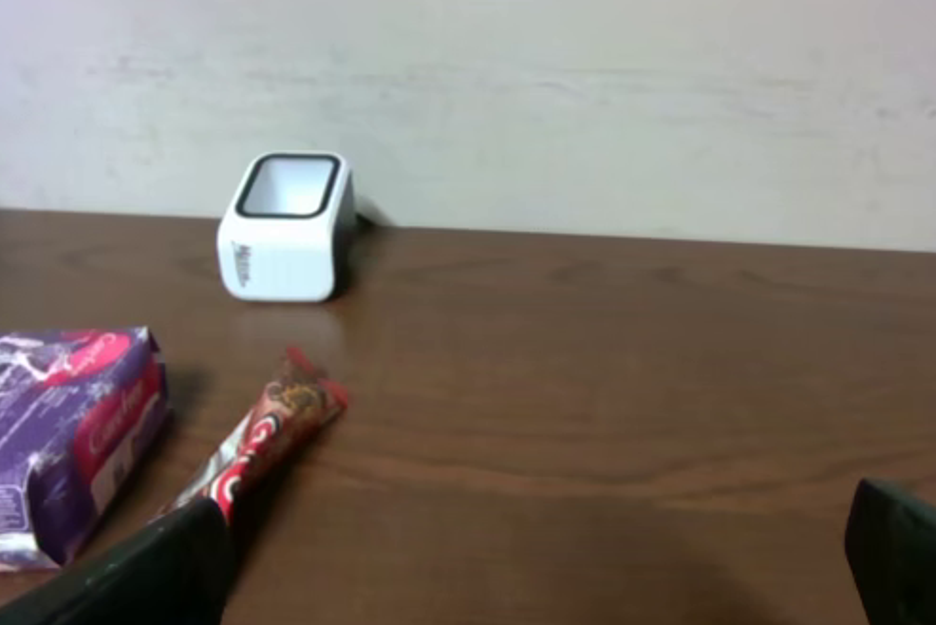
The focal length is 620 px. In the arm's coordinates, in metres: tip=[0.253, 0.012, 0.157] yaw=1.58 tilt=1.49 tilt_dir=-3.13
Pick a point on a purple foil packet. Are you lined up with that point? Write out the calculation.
Purple foil packet: at (42, 399)
Going straight down, the gripper lands: below the image
Error right in the image ≈ -0.229 m
Error up in the image ≈ 0.167 m
Image right, in the arm's axes = (cos(yaw), sin(yaw)) = (cos(1.58), sin(1.58)) = (-0.009, 1.000)
Image up, in the arm's axes = (-sin(yaw), cos(yaw)) = (-1.000, -0.009)
Move = error right × image right + error up × image up = -0.229 × (-0.009, 1.000) + 0.167 × (-1.000, -0.009) = (-0.165, -0.231) m
Target = tip + move = (0.253, 0.012) + (-0.165, -0.231) = (0.088, -0.219) m
Distance to move = √((-0.165)² + (-0.231)²) = 0.284 m
Lined up (within 0.02 m)? 0.284 ≥ 0.02, so no
